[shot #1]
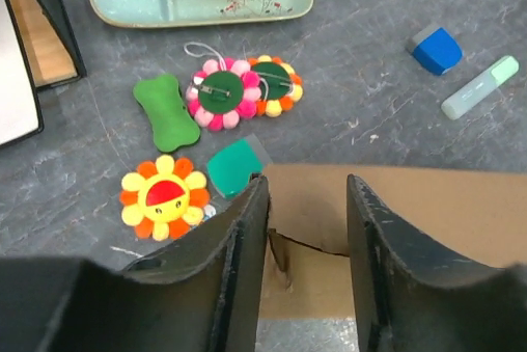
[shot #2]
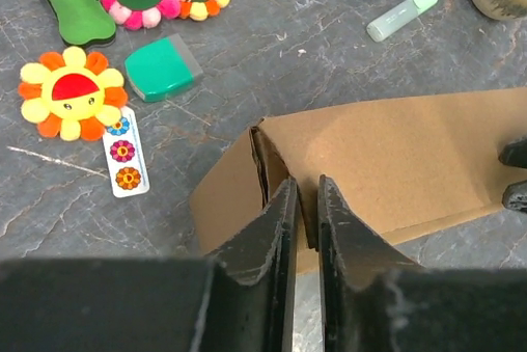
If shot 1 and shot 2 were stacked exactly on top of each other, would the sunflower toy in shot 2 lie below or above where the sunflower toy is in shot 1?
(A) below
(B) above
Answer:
(B)
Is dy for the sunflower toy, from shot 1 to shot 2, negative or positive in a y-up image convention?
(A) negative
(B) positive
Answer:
(B)
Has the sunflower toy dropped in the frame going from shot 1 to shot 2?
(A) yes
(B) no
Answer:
(B)
